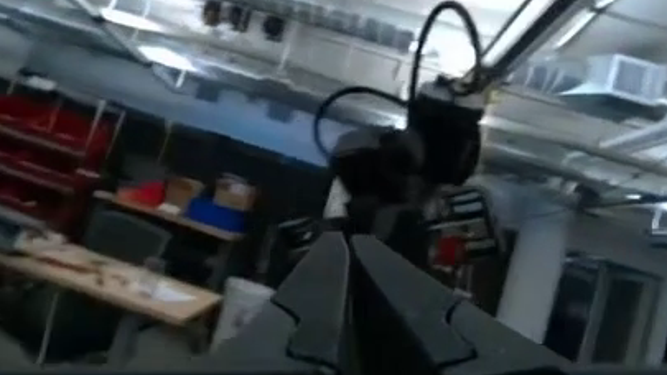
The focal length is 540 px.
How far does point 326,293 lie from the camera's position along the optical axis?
0.08 meters

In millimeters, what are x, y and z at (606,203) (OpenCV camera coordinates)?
(2585, 145, 5211)

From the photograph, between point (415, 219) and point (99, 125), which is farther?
point (99, 125)

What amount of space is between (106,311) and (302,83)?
9.398ft

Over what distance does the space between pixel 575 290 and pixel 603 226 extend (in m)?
0.70

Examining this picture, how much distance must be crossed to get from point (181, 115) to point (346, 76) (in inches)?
60.65

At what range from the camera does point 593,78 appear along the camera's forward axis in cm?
369.2

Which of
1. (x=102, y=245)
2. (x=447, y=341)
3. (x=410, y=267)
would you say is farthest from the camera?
(x=102, y=245)

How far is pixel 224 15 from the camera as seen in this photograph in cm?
443.2

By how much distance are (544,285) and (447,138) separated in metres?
4.93

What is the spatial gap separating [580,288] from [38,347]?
4424 millimetres

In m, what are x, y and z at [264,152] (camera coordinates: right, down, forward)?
(-0.638, -0.325, 4.848)

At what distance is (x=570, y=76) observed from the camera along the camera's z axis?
3741 mm

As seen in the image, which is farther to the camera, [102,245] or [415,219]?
[102,245]

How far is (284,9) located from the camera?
12.803ft

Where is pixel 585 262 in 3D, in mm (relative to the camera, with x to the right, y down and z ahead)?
(2297, 682, 5030)

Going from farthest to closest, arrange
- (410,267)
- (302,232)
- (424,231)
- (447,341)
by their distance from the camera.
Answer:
(302,232) → (424,231) → (410,267) → (447,341)

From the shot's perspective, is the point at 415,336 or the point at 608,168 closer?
the point at 415,336

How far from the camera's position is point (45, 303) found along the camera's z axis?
7.565 feet

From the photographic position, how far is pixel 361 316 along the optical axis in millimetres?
95

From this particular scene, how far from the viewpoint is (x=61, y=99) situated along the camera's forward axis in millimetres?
4576

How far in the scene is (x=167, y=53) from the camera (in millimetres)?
4723

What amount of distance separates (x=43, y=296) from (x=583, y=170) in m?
4.52
